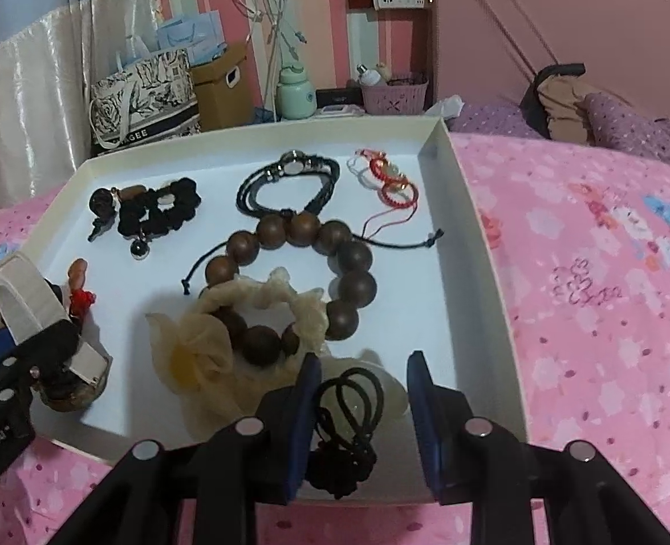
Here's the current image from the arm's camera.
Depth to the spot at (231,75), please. ~818 mm
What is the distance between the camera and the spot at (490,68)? ~781 mm
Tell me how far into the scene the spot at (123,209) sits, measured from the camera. ~230 mm
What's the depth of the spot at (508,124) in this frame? ~762 mm
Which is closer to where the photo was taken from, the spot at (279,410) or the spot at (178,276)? the spot at (279,410)
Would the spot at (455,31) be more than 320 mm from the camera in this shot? yes
